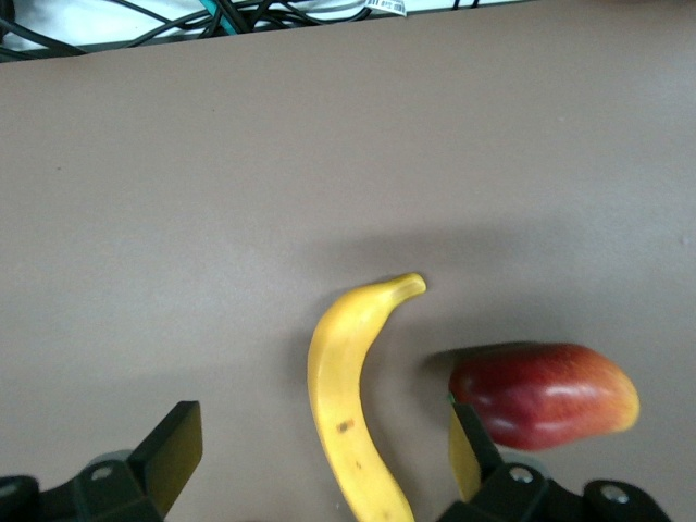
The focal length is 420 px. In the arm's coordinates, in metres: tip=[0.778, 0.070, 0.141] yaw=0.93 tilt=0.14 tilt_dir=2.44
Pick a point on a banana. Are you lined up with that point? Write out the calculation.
Banana: pixel (353, 409)
Going straight down, the gripper lands at: (334, 371)
Offset right in the picture ≈ 0.012 m
Offset up in the picture ≈ -0.026 m
Picture right, in the arm's axes = (cos(yaw), sin(yaw)) = (cos(0.93), sin(0.93)) = (0.598, 0.802)
Picture up, in the arm's axes = (-sin(yaw), cos(yaw)) = (-0.802, 0.598)
Move = offset right × picture right + offset up × picture up = 0.012 × (0.598, 0.802) + (-0.026) × (-0.802, 0.598) = (0.028, -0.006) m
New position = tip + move = (0.778, 0.070) + (0.028, -0.006) = (0.806, 0.064) m
Distance to move = √(0.028² + (-0.006)²) = 0.029 m
Lined up (within 0.02 m)? 0.029 ≥ 0.02, so no
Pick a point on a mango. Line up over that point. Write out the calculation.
Mango: pixel (545, 393)
Going straight down, the gripper lands at: (334, 371)
Offset right in the picture ≈ 0.127 m
Offset up in the picture ≈ -0.014 m
Picture right, in the arm's axes = (cos(yaw), sin(yaw)) = (cos(0.93), sin(0.93)) = (0.598, 0.802)
Picture up, in the arm's axes = (-sin(yaw), cos(yaw)) = (-0.802, 0.598)
Move = offset right × picture right + offset up × picture up = 0.127 × (0.598, 0.802) + (-0.014) × (-0.802, 0.598) = (0.087, 0.093) m
New position = tip + move = (0.778, 0.070) + (0.087, 0.093) = (0.865, 0.163) m
Distance to move = √(0.087² + 0.093²) = 0.127 m
Lined up to begin with (within 0.02 m)? 0.127 ≥ 0.02, so no
